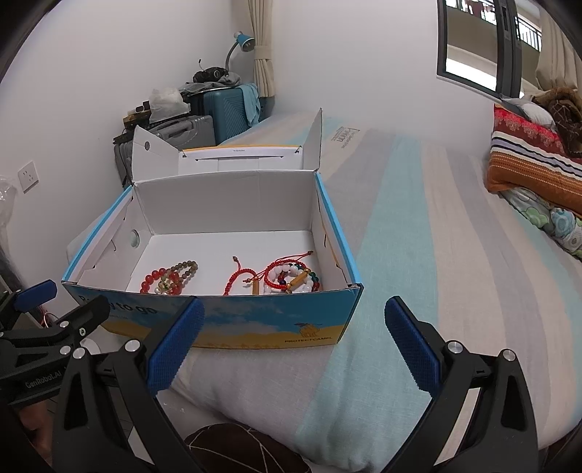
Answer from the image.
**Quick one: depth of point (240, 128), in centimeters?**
110.5 cm

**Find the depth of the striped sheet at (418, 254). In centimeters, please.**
37.4 cm

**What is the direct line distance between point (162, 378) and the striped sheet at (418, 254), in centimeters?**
41.9 cm

